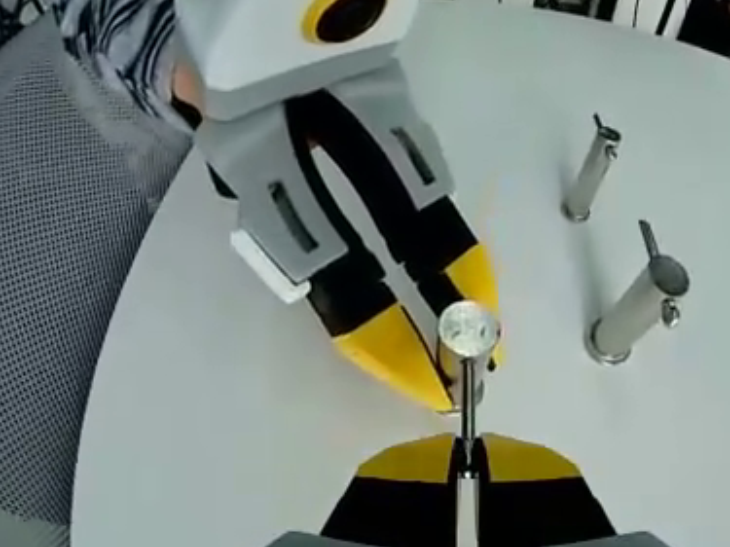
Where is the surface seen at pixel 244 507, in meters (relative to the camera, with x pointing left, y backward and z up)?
(0.056, -0.153, -0.100)

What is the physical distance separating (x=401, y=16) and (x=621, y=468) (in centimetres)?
20.1

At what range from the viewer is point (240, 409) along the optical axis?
178 millimetres

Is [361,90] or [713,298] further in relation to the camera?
[713,298]

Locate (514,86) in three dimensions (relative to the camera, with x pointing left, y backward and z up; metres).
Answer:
(-0.121, -0.304, 0.158)

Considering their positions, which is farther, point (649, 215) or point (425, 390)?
point (649, 215)

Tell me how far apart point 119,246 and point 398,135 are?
0.22 metres

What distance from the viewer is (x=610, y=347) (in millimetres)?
162

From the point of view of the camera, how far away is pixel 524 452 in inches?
3.62

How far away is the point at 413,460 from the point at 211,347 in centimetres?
13.7

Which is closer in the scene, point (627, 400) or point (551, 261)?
point (627, 400)

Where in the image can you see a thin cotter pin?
(470,398)

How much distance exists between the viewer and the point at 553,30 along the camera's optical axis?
37.5cm

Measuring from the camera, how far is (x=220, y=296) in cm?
21.2

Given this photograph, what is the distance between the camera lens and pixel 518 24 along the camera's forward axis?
0.38 metres

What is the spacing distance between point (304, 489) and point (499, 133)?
0.25m

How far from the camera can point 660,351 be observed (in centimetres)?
16.9

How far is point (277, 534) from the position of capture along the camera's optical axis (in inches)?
5.72
